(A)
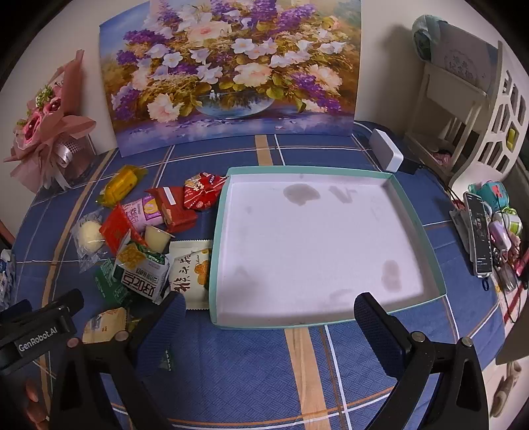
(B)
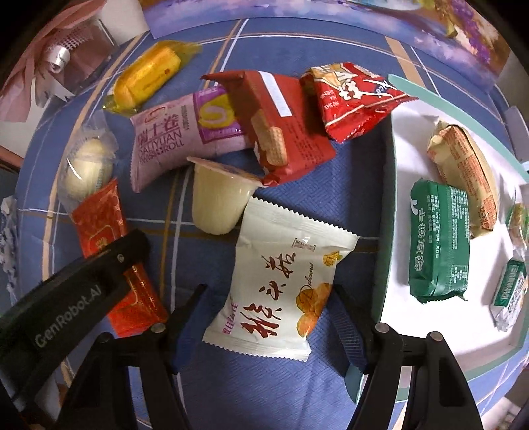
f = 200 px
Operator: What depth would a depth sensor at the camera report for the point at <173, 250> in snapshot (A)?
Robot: 239 mm
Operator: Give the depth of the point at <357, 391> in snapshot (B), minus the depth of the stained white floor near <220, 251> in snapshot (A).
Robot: -166 mm
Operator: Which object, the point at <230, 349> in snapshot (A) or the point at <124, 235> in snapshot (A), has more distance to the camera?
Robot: the point at <124, 235> in snapshot (A)
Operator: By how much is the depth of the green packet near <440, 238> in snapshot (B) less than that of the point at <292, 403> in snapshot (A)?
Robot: 63 mm
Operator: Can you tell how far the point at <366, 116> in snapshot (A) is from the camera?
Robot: 498 mm
